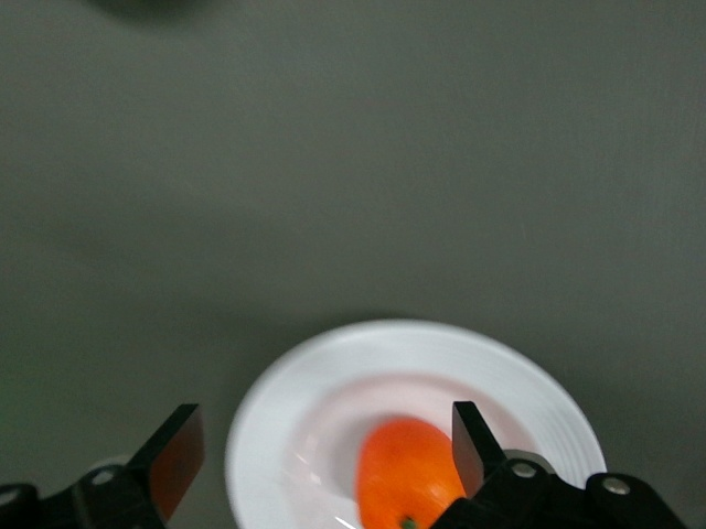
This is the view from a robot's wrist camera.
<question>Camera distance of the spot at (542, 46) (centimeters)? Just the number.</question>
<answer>21.9</answer>
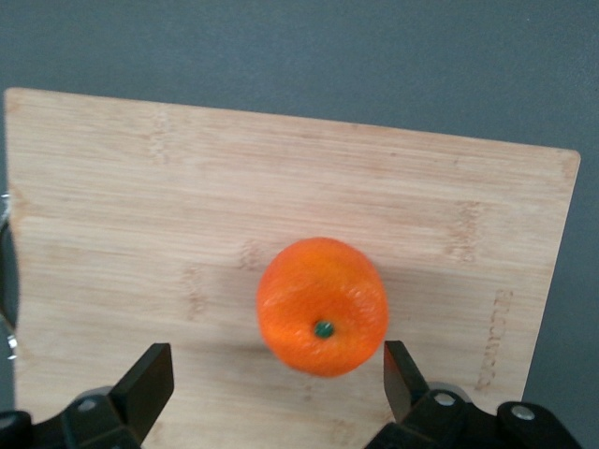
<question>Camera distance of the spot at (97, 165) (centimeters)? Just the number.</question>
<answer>21.3</answer>
